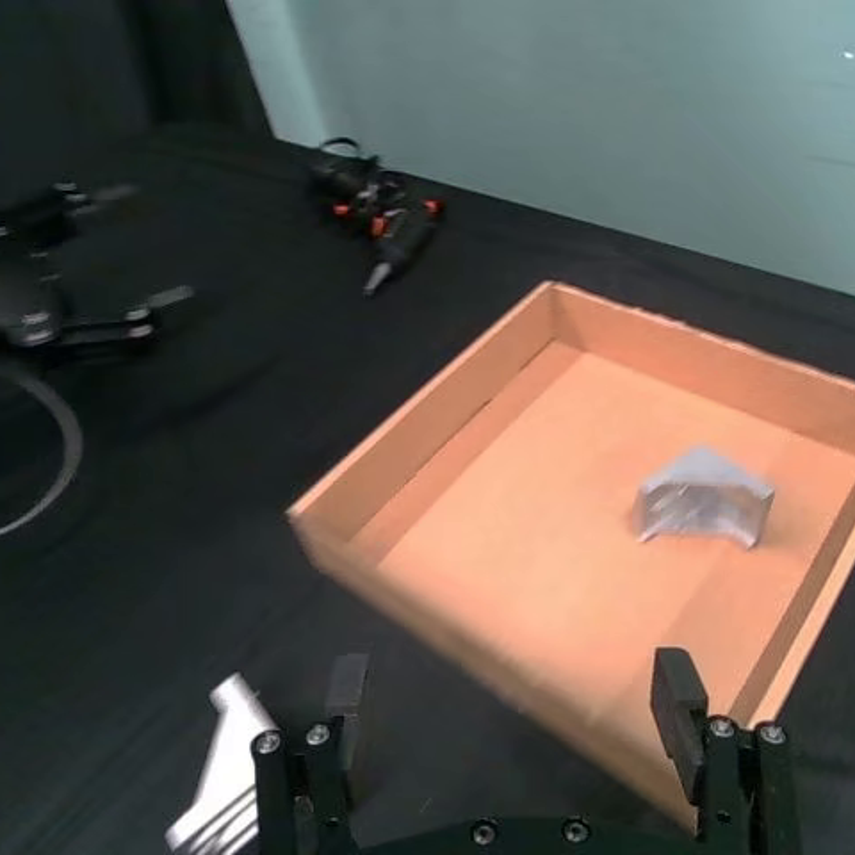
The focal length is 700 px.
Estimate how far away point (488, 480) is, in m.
0.353
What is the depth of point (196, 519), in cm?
35.8
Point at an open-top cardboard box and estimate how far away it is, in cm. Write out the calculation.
Position in the image: (474, 517)
Edges: (445, 368), (819, 626)
Apparent size = √((819 − 445)² + (626 − 368)²) = 454 px
Real size ≈ 20.1 cm
Depth = focal length × real size ÷ apparent size = 700 × 20.1 ÷ 454 = 31.0 cm
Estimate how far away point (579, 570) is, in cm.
31.1
